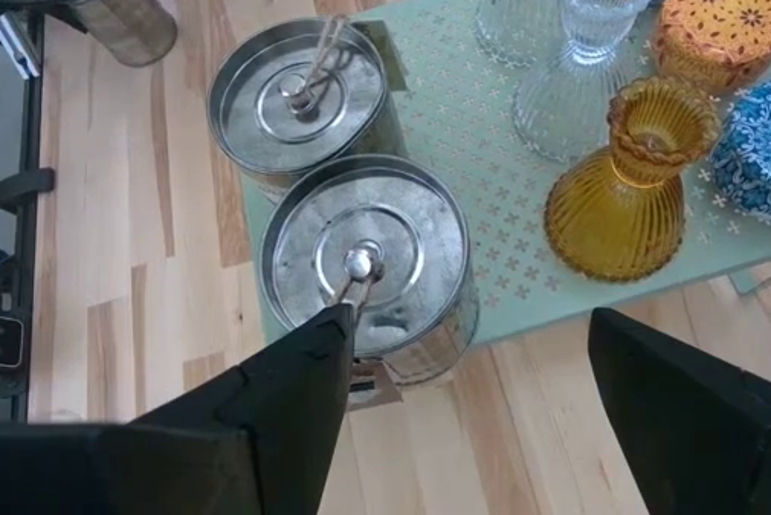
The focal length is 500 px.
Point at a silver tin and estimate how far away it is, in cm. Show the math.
Location: (278, 141)
Endpoints: (216, 136), (383, 74)
Size in pixels = sqrt((383 - 216)^2 + (136 - 74)^2) = 178 px
True size: about 7.3 cm
Distance from the camera = focal length * true size / size in pixels = 500 * 7.3 / 178 = 20.5 cm
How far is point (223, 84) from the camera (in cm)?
20.9
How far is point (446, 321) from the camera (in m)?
0.169
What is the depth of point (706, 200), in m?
0.247
